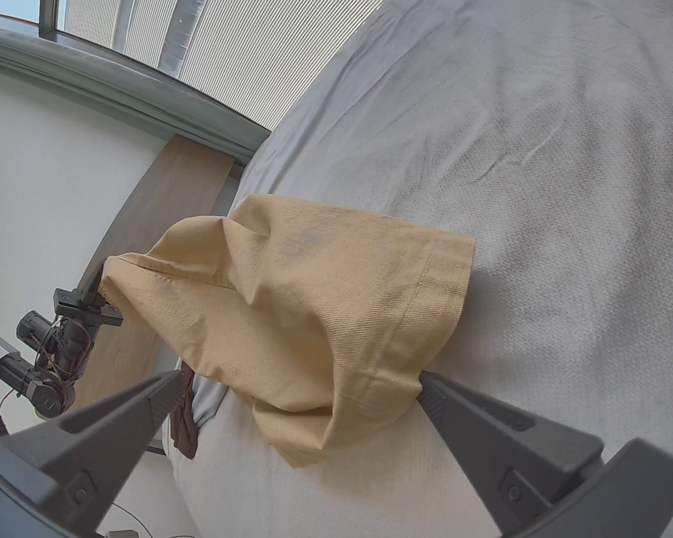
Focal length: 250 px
**At what distance from the camera does the surface at x=104, y=105 appear?**
It's roughly 32.1 inches from the lens.

**Guess how far the surface at x=119, y=77 is from the lens.**
Close to 27.4 inches.

**What's the z-distance of the surface at x=395, y=176 from the camera?**
9.5 inches from the camera.

**The surface at x=395, y=176 and the surface at x=317, y=48: distance?**
Roughly 42.1 inches.

**What depth would a depth sensor at the camera report for the surface at x=331, y=187?**
13.6 inches, roughly.

**Looking at this photo, is the surface at x=489, y=101 or the surface at x=415, y=52 farther from where the picture was taken?**
The surface at x=415, y=52 is further.

